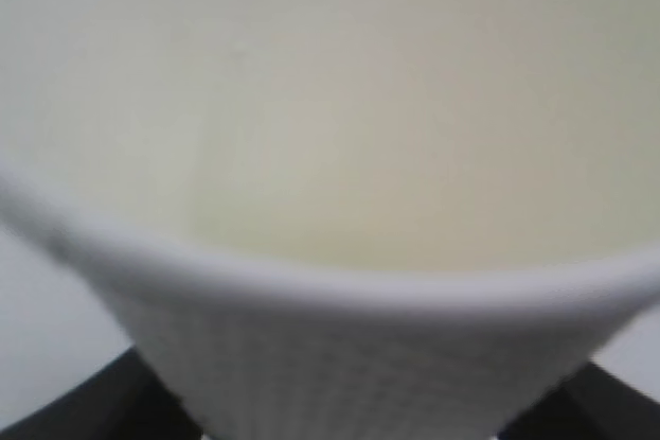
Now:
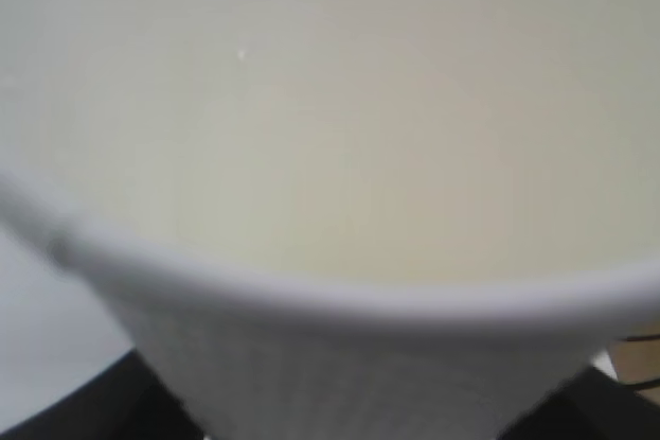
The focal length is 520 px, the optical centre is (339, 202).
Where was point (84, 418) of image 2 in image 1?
on the gripper
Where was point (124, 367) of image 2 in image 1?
on the gripper
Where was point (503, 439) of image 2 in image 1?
on the gripper
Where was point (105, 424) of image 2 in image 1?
on the gripper
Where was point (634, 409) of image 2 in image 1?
on the gripper
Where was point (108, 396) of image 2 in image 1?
on the gripper
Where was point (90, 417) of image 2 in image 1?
on the gripper
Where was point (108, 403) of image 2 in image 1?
on the gripper
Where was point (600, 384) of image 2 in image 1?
on the gripper
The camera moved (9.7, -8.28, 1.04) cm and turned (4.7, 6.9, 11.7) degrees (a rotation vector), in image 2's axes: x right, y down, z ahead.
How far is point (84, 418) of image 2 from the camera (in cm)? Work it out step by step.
Same point in image 1: it moves with the camera, so can't triangulate
Estimated depth ≈ 7.4 cm
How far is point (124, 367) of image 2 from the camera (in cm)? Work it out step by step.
Same point in image 1: it moves with the camera, so can't triangulate
Estimated depth ≈ 8.8 cm
